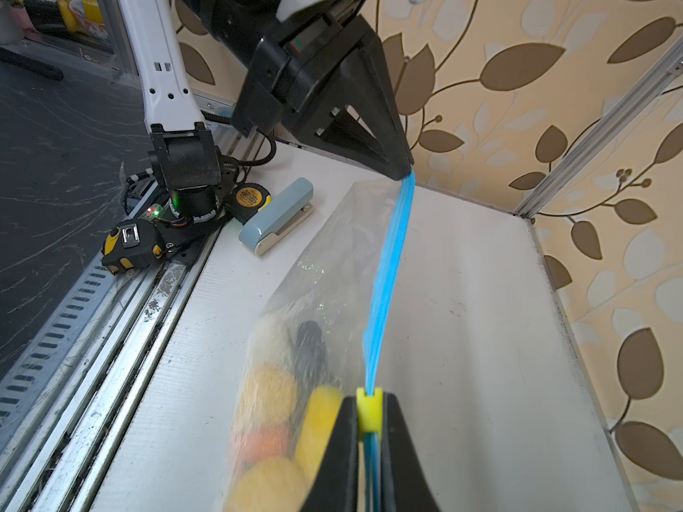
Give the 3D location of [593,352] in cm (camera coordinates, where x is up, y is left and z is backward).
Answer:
(-18.4, -51.0, -53.7)

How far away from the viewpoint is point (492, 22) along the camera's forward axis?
493 mm

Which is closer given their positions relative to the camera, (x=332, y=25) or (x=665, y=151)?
(x=332, y=25)

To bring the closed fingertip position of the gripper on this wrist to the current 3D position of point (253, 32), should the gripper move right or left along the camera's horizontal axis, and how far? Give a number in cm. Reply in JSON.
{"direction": "left", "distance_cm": 5.3}

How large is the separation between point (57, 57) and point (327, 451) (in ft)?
2.950

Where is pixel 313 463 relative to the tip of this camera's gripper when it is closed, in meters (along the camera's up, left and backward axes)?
(-0.142, 0.034, -0.195)

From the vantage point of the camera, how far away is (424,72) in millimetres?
574

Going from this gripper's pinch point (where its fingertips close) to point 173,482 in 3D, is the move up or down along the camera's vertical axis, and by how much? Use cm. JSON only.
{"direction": "down", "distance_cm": 17.5}

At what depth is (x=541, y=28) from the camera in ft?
1.595

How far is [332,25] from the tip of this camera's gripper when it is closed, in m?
0.168

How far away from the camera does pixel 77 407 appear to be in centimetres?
34.5

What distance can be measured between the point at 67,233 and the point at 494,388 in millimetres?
681

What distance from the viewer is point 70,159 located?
508 mm

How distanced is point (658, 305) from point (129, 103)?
1046 mm

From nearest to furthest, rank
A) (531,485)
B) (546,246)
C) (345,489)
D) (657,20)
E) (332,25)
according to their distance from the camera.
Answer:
1. (345,489)
2. (332,25)
3. (531,485)
4. (657,20)
5. (546,246)

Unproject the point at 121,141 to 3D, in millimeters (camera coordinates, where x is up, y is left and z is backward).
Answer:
(195, 393, -552)

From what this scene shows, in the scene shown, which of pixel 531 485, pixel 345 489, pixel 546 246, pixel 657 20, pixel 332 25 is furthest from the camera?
pixel 546 246

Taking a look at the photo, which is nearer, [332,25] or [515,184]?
[332,25]

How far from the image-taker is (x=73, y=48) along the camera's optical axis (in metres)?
0.655

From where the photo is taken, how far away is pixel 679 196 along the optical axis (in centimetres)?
44.0

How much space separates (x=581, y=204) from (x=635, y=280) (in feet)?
0.709

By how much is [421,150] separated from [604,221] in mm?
431

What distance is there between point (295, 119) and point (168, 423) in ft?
1.158

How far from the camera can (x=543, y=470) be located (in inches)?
16.03

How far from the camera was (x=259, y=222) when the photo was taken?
469 millimetres

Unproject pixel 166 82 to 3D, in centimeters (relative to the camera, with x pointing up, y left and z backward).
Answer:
(19.8, 21.1, -36.6)
